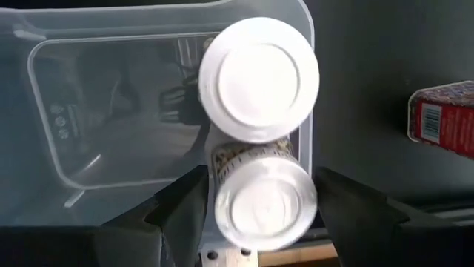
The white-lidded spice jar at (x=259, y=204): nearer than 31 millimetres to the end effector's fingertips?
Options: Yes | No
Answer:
Yes
